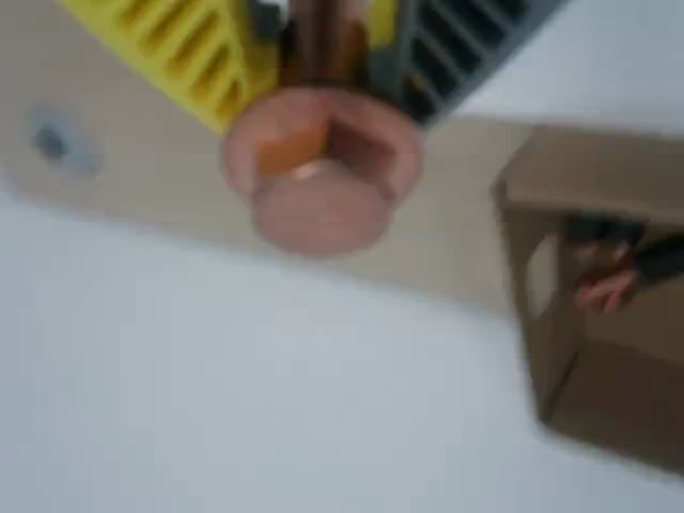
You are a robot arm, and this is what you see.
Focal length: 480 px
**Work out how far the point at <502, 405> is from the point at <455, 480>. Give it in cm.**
about 7.6 centimetres

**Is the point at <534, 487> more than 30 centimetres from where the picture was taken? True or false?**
true

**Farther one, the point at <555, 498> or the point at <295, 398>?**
the point at <295, 398>

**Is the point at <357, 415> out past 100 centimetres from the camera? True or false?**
false

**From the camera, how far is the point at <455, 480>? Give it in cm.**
about 40.3 centimetres

